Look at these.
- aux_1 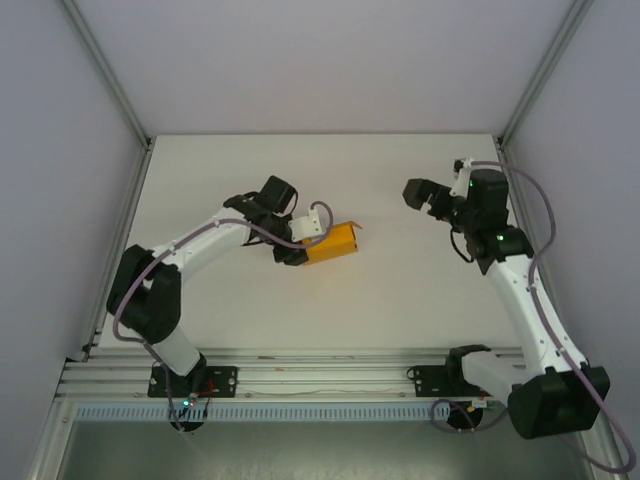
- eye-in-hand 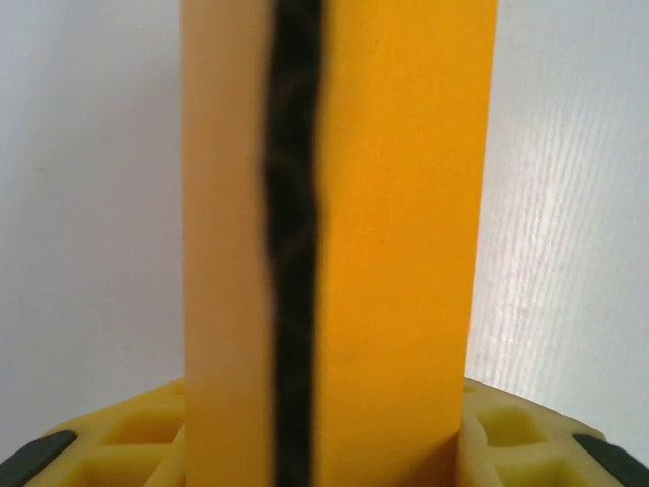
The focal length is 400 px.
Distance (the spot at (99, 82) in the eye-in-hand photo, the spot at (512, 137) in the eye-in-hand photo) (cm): 20.8
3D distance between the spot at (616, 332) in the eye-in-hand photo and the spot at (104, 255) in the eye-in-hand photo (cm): 25.0
